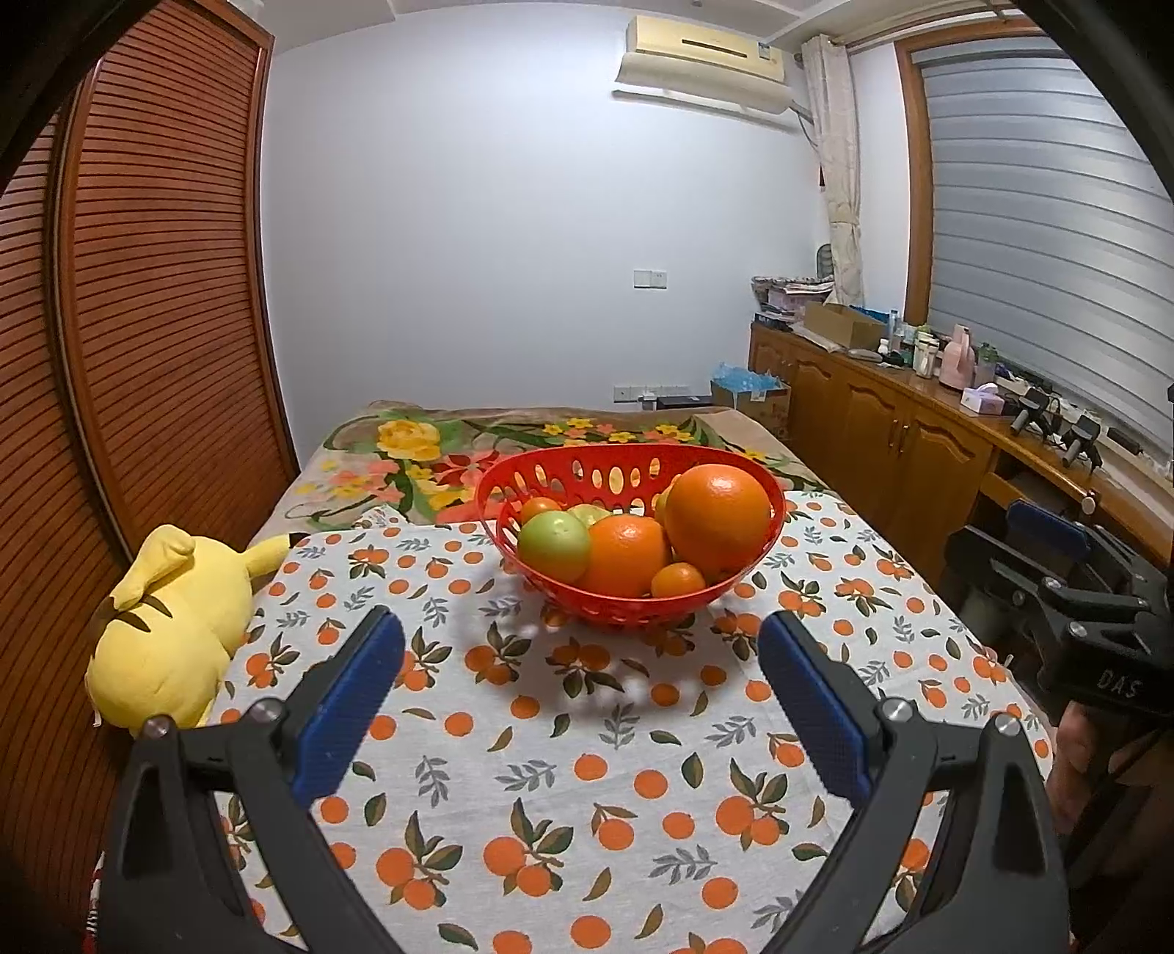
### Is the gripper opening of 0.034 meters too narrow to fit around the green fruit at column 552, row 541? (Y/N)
Y

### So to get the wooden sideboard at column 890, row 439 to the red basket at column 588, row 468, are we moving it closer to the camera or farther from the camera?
closer

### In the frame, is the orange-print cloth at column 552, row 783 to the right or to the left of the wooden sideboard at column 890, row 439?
left

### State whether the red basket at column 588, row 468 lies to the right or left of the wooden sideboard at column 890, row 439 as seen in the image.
left

